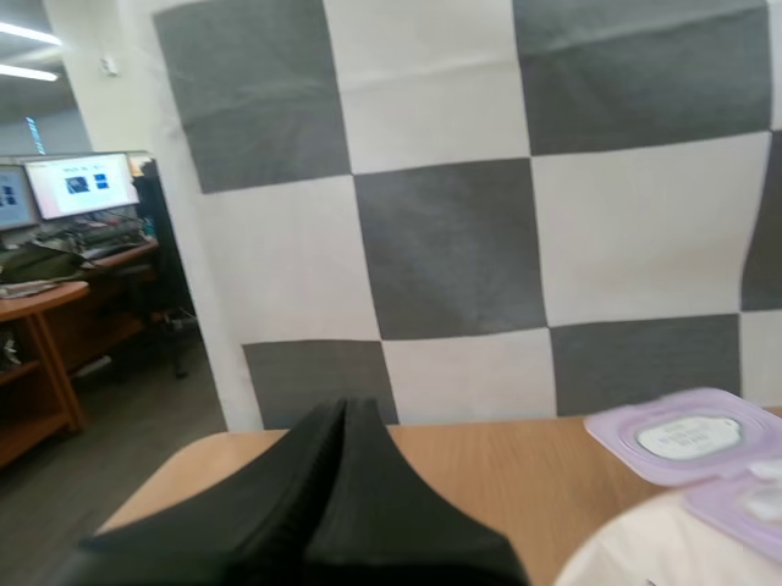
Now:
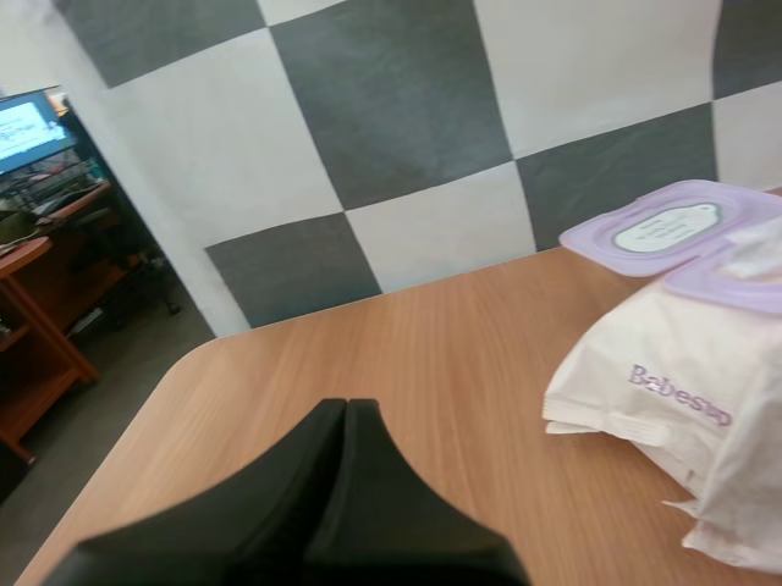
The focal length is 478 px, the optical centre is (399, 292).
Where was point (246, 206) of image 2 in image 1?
[291, 316]
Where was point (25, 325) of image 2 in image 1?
[35, 360]
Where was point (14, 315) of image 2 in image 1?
[29, 349]
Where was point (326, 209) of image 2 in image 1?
[365, 335]
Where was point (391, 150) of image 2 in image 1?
[437, 296]
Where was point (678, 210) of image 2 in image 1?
[701, 418]
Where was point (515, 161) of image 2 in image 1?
[548, 328]
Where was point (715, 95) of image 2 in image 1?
[742, 308]
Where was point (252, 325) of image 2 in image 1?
[266, 426]
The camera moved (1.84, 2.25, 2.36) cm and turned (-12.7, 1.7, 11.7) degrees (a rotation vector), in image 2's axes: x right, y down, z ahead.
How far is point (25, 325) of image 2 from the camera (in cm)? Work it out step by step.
Same point in image 1: (35, 360)
Lens distortion: small
Corrected for the turn = (35, 360) rotated by (12.7, -1.7, -11.7) degrees = (32, 328)
Disparity in x = 32 - 25 = 7 px, too small to triangulate
Estimated depth ~ 201.2 cm
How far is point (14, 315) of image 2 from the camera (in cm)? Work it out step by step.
Same point in image 1: (29, 349)
Lens distortion: small
Corrected for the turn = (29, 349) rotated by (12.7, -1.7, -11.7) degrees = (22, 319)
Disparity in x = 22 - 14 = 8 px, too small to triangulate
Estimated depth ~ 201.4 cm
